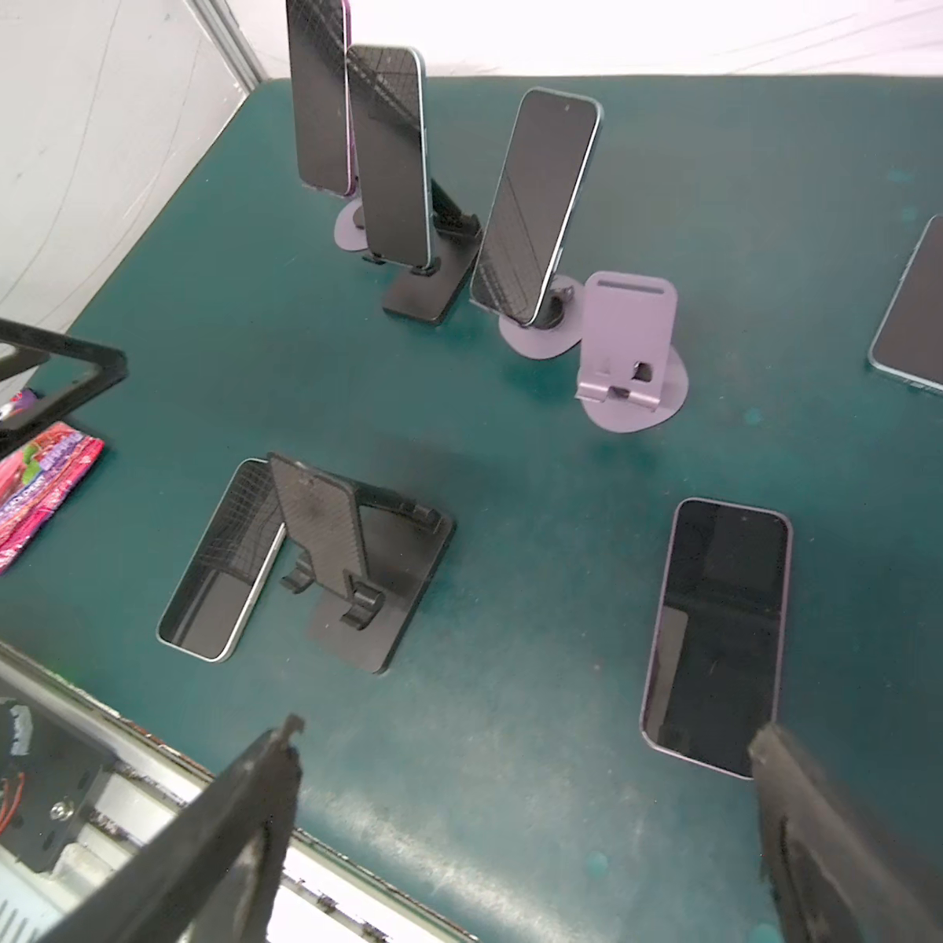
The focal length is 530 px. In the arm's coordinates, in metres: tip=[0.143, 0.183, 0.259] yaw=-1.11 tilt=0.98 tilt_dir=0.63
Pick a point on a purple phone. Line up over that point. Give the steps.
Purple phone: pixel (717, 643)
Spot straight below the gripper: (625, 760)
Offset right in the image ≈ 0.060 m
Offset up in the image ≈ 0.057 m
Image right, in the arm's axes = (cos(yaw), sin(yaw)) = (cos(-1.11), sin(-1.11)) = (0.445, -0.896)
Image up, in the arm's axes = (-sin(yaw), cos(yaw)) = (0.896, 0.445)
Move = offset right * image right + offset up * image up = 0.060 * (0.445, -0.896) + 0.057 * (0.896, 0.445) = (0.078, -0.028) m
Goal = tip + move = (0.143, 0.183) + (0.078, -0.028) = (0.221, 0.155) m
Length of the move = sqrt(0.078^2 + (-0.028)^2) = 0.083 m
Already lined up (within 0.02 m)? 0.083 >= 0.02, so no
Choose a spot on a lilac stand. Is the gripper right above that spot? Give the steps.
Lilac stand: pixel (633, 375)
Spot straight below the gripper: (625, 760)
Offset right in the image ≈ 0.031 m
Offset up in the image ≈ 0.219 m
Image right, in the arm's axes = (cos(yaw), sin(yaw)) = (cos(-1.11), sin(-1.11)) = (0.445, -0.896)
Image up, in the arm's axes = (-sin(yaw), cos(yaw)) = (0.896, 0.445)
Move = offset right * image right + offset up * image up = 0.031 * (0.445, -0.896) + 0.219 * (0.896, 0.445) = (0.210, 0.070) m
Goal = tip + move = (0.143, 0.183) + (0.210, 0.070) = (0.353, 0.253) m
Length of the move = sqrt(0.210^2 + 0.070^2) = 0.221 m
Lined up (within 0.02 m)? 0.221 >= 0.02, so no
